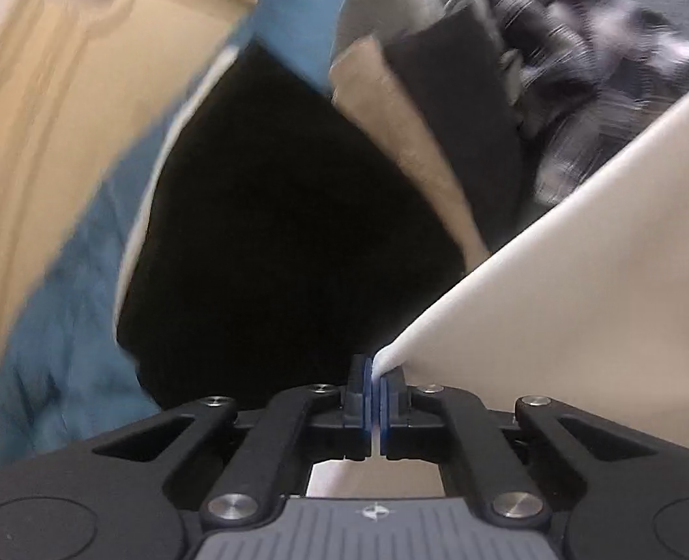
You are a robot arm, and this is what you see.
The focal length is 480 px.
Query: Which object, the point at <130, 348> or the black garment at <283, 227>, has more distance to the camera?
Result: point at <130, 348>
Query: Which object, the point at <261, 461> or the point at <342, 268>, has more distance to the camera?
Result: point at <342, 268>
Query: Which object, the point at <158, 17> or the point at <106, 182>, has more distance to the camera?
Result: point at <158, 17>
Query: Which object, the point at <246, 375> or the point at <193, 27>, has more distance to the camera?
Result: point at <193, 27>
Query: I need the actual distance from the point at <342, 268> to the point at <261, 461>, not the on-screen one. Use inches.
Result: 9.7
